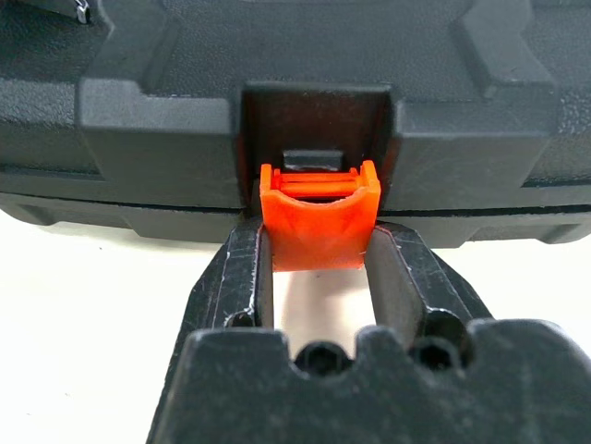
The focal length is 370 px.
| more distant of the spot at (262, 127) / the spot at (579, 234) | The spot at (579, 234). |
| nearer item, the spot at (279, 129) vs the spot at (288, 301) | The spot at (279, 129). |
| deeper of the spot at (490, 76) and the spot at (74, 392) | The spot at (74, 392). |
